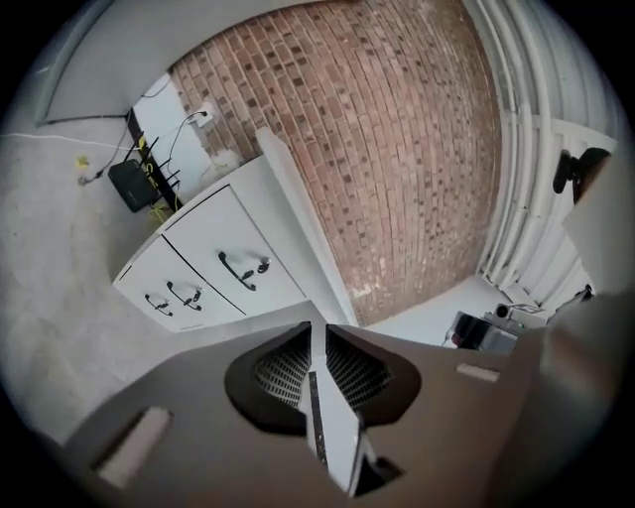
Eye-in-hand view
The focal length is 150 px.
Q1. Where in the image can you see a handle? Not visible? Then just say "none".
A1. [236, 271]

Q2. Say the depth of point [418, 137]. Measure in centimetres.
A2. 66.4cm

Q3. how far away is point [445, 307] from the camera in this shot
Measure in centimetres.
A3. 155.0cm

